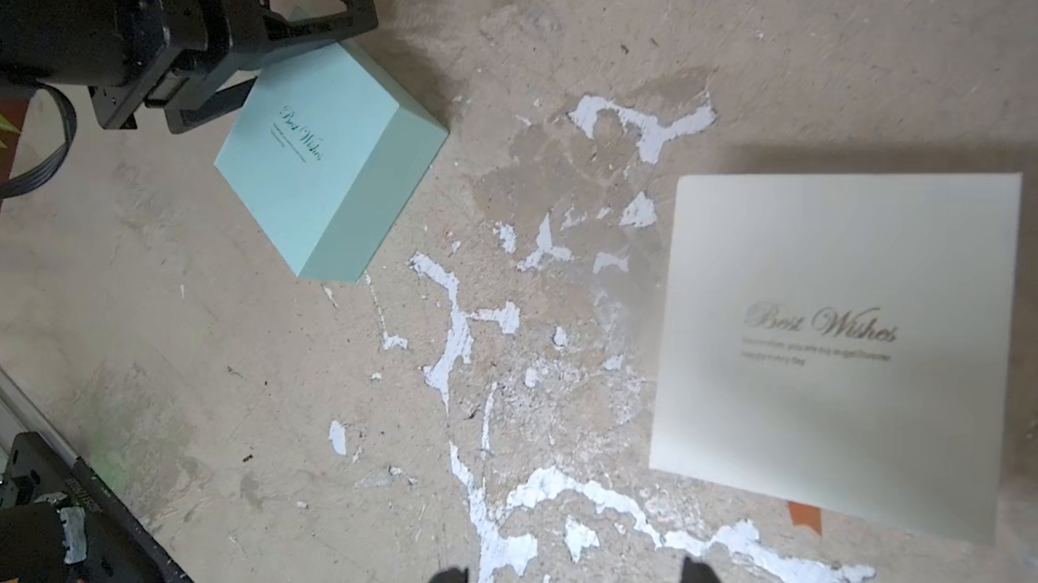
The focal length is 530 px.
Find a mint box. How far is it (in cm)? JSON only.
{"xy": [335, 161], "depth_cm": 25.2}
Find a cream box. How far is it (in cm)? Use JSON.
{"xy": [837, 349], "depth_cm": 15.4}
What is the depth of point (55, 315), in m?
0.419
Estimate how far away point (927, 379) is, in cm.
14.4
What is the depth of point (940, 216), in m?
0.146
